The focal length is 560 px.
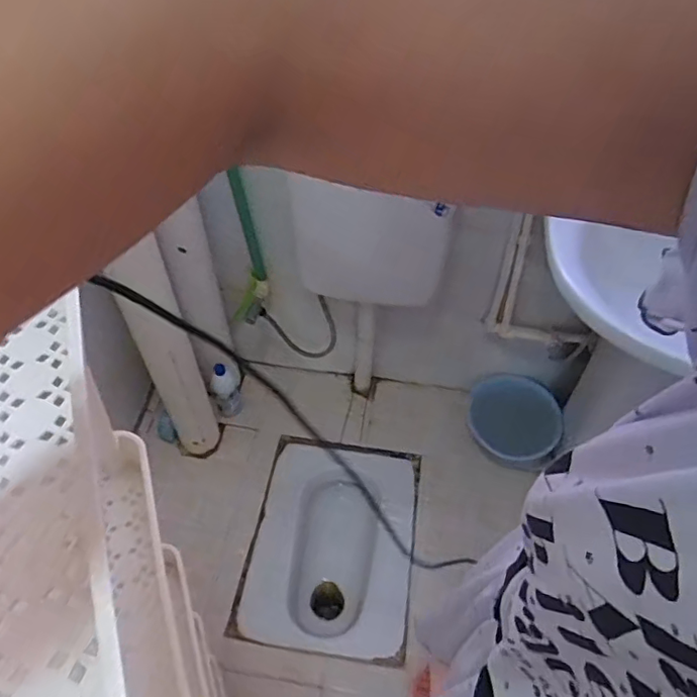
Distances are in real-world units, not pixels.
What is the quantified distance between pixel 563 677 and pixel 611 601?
113mm

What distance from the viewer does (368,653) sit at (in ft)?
4.219

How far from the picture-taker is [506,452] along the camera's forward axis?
150.6 centimetres

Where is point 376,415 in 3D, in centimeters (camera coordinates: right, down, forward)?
(8.0, 19.3, 161.7)

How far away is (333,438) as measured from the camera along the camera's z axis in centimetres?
159.3

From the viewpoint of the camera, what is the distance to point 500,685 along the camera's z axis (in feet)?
1.294

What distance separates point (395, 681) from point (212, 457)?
2.311 ft

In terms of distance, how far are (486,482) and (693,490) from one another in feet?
4.380

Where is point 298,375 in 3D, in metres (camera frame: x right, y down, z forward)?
(-0.147, 0.079, 1.660)

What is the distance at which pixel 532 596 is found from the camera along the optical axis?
1.049ft

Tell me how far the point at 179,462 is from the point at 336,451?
42.5cm

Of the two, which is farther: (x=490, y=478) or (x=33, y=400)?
(x=490, y=478)

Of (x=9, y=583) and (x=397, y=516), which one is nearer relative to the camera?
(x=9, y=583)

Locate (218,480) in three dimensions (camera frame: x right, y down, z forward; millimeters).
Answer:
(-348, 354, 1513)

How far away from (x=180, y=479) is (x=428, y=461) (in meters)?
0.662

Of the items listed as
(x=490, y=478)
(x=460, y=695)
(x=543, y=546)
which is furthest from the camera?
(x=490, y=478)

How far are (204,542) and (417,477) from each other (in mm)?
576

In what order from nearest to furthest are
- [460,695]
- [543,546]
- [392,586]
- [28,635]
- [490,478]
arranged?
1. [28,635]
2. [543,546]
3. [460,695]
4. [392,586]
5. [490,478]

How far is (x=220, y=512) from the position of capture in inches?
58.20

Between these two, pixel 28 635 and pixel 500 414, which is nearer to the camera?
pixel 28 635

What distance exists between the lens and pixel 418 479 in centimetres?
151.6

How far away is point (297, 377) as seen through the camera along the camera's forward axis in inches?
65.19

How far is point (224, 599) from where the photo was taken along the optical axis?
53.26 inches
